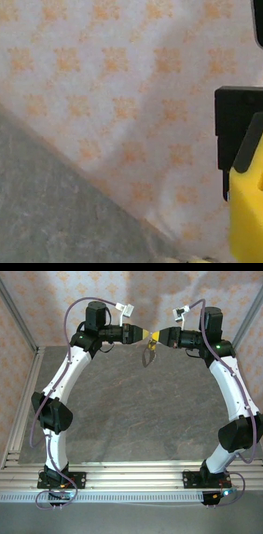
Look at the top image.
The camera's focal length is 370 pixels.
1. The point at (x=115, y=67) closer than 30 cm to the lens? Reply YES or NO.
NO.
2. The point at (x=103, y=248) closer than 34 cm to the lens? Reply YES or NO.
NO.
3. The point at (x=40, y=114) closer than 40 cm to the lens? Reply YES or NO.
NO.
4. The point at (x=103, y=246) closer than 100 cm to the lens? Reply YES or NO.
YES.
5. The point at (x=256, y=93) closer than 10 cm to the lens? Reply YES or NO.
NO.
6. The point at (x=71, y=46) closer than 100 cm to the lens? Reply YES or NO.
YES.
